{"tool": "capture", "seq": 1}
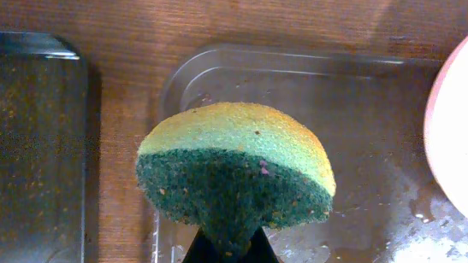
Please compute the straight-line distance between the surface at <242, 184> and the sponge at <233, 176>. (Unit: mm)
4 millimetres.
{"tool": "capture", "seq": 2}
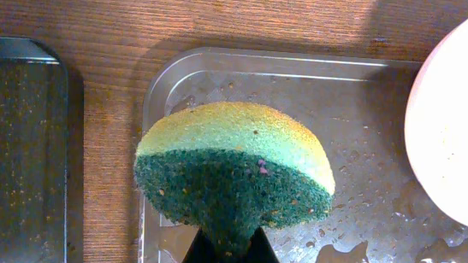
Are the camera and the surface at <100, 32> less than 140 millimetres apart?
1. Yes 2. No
2.
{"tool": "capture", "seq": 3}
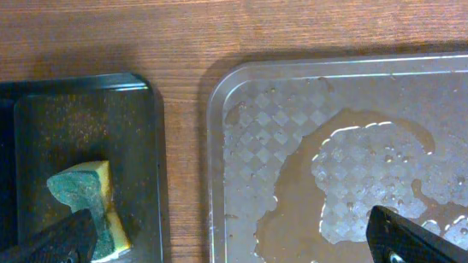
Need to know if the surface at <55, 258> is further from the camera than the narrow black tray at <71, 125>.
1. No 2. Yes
1.
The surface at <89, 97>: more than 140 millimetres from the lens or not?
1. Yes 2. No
1.
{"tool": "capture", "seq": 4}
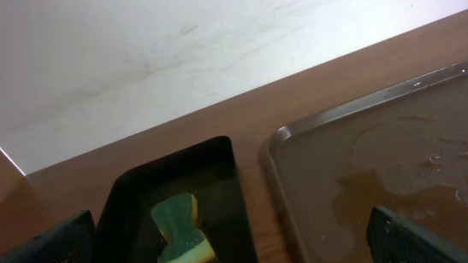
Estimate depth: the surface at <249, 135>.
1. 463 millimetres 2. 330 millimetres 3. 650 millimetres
1.
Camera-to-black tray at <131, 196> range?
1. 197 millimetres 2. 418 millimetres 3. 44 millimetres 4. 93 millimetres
2.
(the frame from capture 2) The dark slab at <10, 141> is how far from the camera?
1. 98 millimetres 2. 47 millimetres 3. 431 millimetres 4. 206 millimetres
4.
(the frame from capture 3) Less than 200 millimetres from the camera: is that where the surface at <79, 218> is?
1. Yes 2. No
1.
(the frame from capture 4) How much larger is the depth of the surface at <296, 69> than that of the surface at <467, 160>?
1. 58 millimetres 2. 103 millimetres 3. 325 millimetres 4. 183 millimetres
3.
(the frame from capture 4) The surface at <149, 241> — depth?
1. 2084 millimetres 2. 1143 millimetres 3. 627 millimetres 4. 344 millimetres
4.
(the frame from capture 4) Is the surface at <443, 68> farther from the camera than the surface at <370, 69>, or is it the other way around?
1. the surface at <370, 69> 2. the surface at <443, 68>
1.
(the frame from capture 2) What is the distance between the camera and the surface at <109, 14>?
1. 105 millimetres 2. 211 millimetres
2.
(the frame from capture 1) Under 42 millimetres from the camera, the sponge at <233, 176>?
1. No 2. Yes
1.
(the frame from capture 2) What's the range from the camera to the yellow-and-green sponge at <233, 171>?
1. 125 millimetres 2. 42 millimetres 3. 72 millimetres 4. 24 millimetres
3.
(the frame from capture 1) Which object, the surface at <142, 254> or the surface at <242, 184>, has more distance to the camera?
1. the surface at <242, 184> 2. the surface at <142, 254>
2.
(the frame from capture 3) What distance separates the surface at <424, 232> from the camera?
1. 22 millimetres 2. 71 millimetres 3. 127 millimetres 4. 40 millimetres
2.
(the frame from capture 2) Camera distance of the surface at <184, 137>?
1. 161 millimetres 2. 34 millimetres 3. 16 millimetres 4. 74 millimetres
4.
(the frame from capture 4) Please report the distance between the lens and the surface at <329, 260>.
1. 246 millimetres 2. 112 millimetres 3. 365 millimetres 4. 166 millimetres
1.
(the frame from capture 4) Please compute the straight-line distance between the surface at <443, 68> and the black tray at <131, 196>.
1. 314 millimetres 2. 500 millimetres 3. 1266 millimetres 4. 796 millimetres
2.
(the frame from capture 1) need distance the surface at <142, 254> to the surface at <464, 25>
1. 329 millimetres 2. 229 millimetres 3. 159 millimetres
1.
